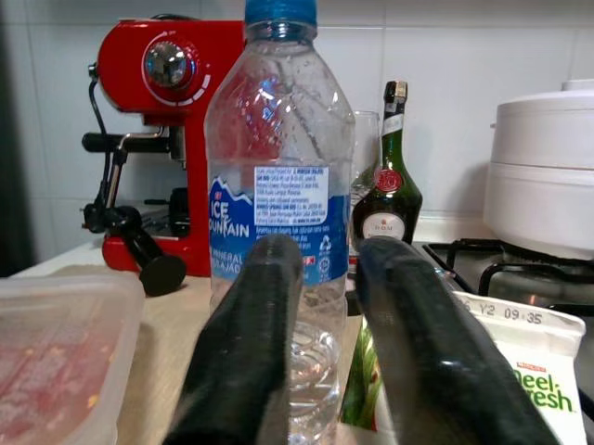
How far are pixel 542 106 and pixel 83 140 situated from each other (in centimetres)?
55.6

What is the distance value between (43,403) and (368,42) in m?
0.576

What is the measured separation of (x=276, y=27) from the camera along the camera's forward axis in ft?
0.465

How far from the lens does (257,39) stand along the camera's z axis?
0.144 meters

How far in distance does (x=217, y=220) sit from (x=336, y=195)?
46 mm

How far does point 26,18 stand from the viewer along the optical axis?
1.922 feet

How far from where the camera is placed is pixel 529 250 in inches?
16.14

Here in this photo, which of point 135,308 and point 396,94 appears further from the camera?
point 396,94

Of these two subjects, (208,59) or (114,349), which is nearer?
(114,349)

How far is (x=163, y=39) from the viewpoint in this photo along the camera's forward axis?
0.388m

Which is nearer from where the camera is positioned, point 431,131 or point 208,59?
point 208,59

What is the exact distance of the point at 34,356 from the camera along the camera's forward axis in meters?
0.186

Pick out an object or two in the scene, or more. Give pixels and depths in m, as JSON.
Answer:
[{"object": "white food packet", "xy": [521, 366], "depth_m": 0.115}, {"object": "dark green bottle", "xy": [388, 186], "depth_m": 0.496}]

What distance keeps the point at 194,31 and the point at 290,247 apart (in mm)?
352

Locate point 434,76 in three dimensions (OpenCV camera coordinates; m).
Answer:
(0.210, -0.214, 0.567)

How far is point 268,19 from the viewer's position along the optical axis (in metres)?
0.141

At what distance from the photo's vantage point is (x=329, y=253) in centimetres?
14.2

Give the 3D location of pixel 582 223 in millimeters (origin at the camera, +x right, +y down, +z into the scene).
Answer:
(284, 6, 370)
